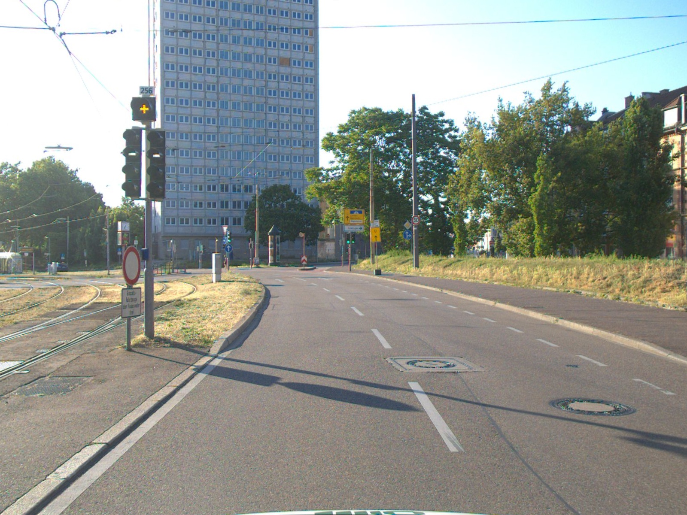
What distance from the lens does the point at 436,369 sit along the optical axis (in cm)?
960

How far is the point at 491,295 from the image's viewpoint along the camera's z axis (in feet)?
77.6

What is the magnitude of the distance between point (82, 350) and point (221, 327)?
330 cm

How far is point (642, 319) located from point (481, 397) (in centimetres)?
970

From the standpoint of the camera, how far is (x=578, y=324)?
14.8 m

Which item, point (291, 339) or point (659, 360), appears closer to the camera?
point (659, 360)

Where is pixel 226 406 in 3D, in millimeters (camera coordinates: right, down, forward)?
(-1205, 1456, 7100)

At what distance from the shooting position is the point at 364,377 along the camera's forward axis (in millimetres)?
8812

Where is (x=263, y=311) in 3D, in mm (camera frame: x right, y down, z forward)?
(-2281, 1470, 19850)

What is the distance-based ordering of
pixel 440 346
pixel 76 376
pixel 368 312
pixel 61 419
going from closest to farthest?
pixel 61 419 → pixel 76 376 → pixel 440 346 → pixel 368 312

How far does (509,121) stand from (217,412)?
45433mm

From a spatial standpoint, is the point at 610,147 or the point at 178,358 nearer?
the point at 178,358

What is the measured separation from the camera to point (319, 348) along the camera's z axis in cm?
1151

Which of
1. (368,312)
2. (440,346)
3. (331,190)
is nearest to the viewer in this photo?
(440,346)

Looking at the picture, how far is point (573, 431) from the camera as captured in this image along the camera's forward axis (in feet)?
20.2

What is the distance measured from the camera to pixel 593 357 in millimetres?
10668

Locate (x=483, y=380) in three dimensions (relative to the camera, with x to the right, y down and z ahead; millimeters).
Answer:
(1739, 1462, 8652)

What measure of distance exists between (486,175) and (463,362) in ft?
129

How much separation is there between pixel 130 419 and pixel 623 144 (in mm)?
42145

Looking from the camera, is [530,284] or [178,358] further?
[530,284]

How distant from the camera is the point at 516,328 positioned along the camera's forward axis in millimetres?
14581

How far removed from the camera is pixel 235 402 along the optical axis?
732 centimetres

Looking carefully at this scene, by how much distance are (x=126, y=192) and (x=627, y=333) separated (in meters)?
9.29
